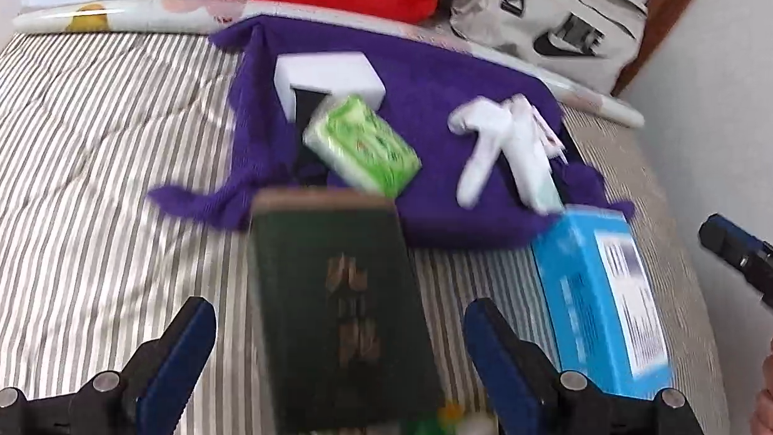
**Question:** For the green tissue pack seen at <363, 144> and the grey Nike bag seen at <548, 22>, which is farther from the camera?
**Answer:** My answer is the grey Nike bag.

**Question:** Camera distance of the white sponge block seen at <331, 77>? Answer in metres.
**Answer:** That's 0.29 metres.

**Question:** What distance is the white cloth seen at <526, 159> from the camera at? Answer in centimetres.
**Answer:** Maybe 27 centimetres.

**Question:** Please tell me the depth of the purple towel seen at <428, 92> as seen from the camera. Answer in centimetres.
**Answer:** Looks like 37 centimetres.

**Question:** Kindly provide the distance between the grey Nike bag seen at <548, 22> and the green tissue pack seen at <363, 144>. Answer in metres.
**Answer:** Roughly 0.35 metres.

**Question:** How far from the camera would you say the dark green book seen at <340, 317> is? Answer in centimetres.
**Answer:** The dark green book seen at <340, 317> sits about 16 centimetres away.

